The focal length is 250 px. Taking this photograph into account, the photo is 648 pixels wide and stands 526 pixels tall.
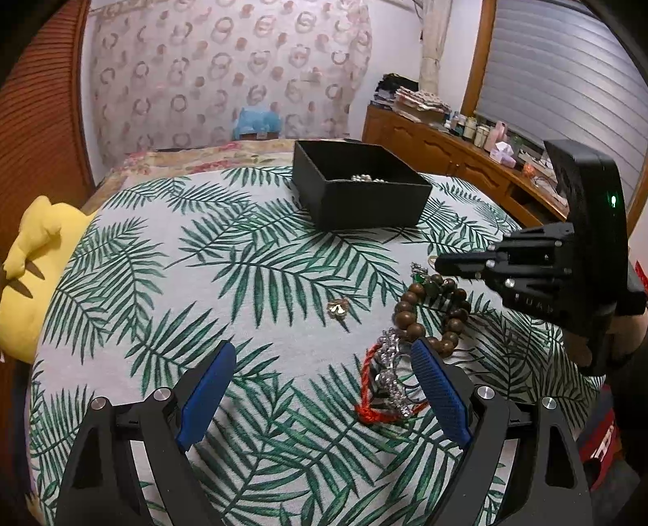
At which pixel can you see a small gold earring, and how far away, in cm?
(338,308), 18.1 cm

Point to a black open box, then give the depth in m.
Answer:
(361, 193), 0.228 m

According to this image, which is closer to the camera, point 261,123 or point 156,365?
point 156,365

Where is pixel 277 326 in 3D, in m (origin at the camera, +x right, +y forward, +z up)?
(-0.032, 0.167, -0.043)

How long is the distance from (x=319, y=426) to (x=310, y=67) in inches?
87.36

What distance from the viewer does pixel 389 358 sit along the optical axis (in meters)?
0.141

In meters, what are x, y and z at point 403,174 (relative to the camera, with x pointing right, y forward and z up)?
(0.100, 0.292, 0.112)

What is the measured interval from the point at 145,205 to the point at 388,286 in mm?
299

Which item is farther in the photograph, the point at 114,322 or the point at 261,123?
the point at 261,123

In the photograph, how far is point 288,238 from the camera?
23.5 cm

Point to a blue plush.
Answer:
(257, 124)

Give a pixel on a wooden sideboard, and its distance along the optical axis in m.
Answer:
(447, 152), 1.327 m

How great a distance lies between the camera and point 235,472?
9.2 cm

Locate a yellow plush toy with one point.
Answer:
[31, 275]

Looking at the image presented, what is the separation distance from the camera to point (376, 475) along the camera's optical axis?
101 mm

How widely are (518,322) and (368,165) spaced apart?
28.3 centimetres

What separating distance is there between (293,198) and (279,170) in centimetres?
8.1

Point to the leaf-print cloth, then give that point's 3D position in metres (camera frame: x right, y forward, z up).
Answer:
(243,263), at (-0.068, 0.205, 0.000)

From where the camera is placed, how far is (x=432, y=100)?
1.424 metres

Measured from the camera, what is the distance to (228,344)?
0.348 feet

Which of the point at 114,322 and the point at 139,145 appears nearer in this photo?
the point at 114,322

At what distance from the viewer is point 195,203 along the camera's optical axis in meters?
0.262

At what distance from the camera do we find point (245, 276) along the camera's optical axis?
0.194 meters
